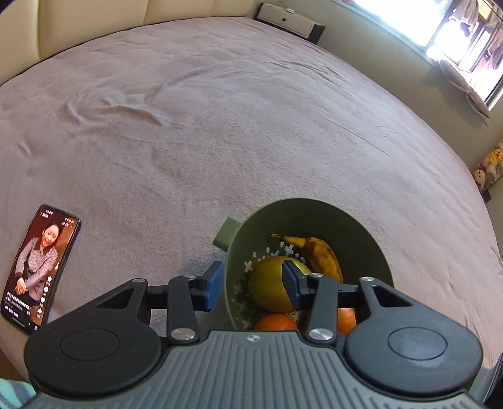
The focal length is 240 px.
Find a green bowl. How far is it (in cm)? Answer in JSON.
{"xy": [247, 240], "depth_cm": 24.2}
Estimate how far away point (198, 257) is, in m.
0.26
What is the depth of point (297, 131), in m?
0.48
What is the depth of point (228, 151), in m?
0.37
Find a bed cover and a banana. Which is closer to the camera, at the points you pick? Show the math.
Bed cover: pixel (152, 132), depth ~ 34.5 cm
Banana: pixel (320, 257), depth ~ 27.2 cm
Compare the depths: 27.2 < 34.5
Answer: banana
